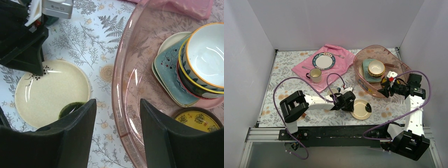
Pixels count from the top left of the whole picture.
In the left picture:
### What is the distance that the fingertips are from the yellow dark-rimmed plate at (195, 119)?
About 271 mm

